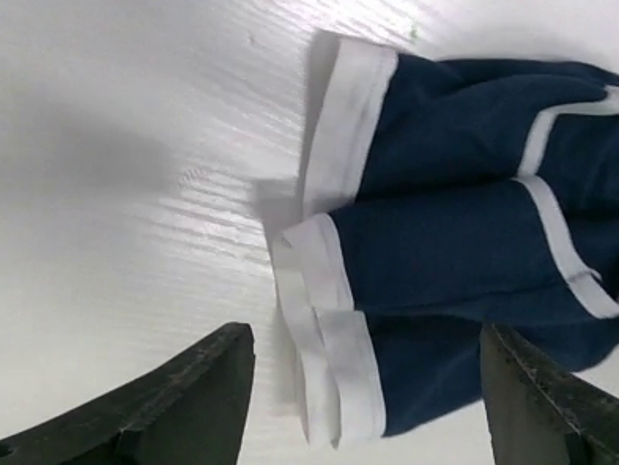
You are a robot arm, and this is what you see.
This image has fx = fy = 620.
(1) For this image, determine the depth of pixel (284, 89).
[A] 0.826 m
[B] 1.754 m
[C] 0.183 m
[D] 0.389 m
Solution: C
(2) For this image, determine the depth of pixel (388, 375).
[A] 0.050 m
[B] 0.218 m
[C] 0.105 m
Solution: B
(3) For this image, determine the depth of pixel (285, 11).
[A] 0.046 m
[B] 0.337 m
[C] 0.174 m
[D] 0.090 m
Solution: C
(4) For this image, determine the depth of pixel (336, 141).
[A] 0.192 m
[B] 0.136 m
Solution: A
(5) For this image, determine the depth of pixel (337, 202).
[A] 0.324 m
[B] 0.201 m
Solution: B
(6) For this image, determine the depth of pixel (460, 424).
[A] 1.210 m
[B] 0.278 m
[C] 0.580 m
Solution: B
